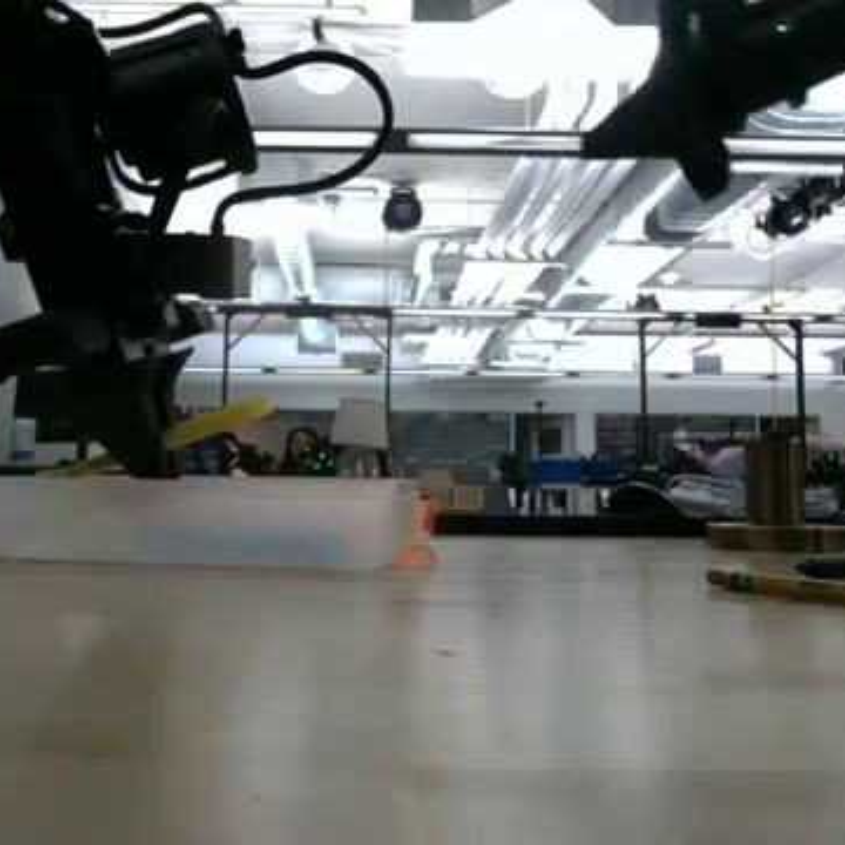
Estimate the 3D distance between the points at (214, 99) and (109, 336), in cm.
13.3
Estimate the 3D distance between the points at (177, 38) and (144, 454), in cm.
21.4
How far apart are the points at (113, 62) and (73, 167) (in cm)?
6.4
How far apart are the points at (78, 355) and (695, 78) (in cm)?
42.9
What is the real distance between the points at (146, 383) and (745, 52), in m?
0.435
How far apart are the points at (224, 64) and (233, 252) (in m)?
0.092
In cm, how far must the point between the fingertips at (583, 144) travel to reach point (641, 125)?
4.3
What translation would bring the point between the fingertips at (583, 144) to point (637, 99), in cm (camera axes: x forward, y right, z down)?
-2.1, 3.1, -2.3
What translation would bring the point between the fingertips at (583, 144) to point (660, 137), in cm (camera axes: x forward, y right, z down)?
-1.5, 5.0, 0.0
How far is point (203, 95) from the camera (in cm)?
37.3
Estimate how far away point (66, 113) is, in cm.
37.2
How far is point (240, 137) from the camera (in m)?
0.389
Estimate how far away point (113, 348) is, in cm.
33.4
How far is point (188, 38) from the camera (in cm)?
39.4
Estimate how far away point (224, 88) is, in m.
0.373
